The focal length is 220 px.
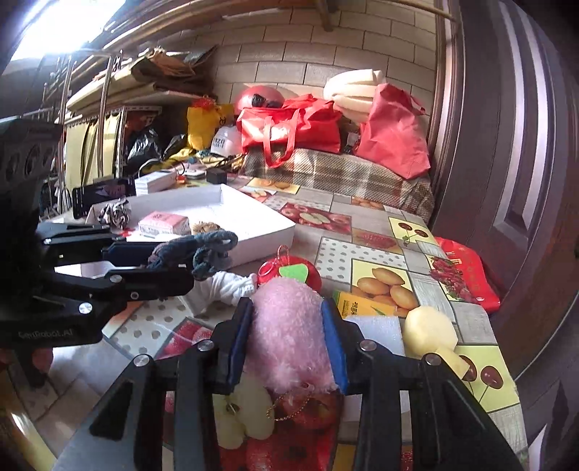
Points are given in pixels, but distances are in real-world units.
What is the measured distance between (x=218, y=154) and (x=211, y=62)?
2.315 feet

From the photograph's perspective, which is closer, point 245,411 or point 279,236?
point 245,411

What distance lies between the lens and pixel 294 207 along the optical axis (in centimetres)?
53.3

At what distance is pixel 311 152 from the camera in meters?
0.76

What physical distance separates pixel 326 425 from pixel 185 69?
139.0 centimetres

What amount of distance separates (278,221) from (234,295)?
0.598 ft

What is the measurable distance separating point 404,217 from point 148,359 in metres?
0.65

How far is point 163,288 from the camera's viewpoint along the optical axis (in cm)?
11.2

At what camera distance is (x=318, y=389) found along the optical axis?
93mm

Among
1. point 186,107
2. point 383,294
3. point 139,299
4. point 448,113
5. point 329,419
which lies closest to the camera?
point 139,299

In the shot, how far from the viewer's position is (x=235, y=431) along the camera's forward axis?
113 mm

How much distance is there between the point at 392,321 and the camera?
17.3cm

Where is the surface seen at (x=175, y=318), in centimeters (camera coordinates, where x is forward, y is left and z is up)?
(19.7, 11.1, -7.2)

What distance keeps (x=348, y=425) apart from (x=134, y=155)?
131.6 centimetres

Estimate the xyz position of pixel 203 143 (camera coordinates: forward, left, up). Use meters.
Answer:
(0.961, 0.405, 0.504)

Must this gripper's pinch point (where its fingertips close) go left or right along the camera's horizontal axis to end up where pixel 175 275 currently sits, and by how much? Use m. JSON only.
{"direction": "left", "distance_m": 0.065}

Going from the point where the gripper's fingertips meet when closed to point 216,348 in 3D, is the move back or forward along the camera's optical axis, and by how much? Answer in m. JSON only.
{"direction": "back", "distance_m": 0.052}

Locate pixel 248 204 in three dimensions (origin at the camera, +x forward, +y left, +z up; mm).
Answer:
(418, 73, 79)

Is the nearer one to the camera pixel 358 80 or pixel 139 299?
pixel 139 299

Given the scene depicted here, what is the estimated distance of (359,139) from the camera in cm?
81.3

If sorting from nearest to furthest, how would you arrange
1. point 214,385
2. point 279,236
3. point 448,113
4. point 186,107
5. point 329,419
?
point 214,385
point 329,419
point 279,236
point 448,113
point 186,107

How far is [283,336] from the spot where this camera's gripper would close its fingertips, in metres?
0.03

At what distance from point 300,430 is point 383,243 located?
37.5cm

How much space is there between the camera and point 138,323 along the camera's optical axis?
0.584 feet

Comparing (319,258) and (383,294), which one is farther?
(319,258)

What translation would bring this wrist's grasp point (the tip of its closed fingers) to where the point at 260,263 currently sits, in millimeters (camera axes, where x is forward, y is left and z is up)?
(180, 38, 12)

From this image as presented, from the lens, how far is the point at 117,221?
0.31 meters
